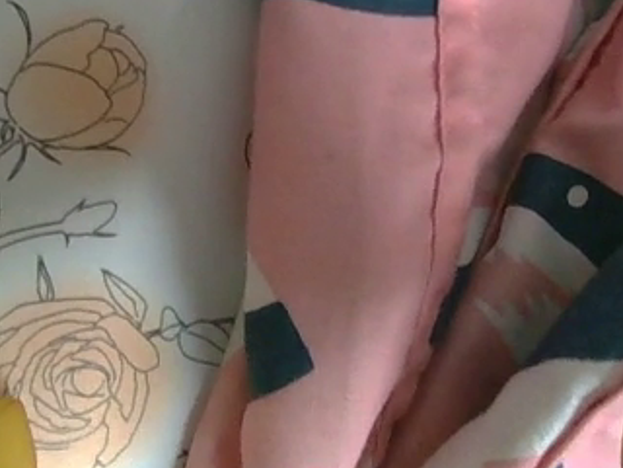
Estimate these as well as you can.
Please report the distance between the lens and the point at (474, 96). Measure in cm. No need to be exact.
It's 12 cm away.
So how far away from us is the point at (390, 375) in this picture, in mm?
I'd say 111 mm.
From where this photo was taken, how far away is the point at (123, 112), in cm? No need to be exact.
About 10 cm from the camera.
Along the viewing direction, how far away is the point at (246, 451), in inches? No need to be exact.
Roughly 4 in.
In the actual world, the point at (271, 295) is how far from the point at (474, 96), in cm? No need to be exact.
I get 5 cm.
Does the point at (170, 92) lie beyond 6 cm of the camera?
yes
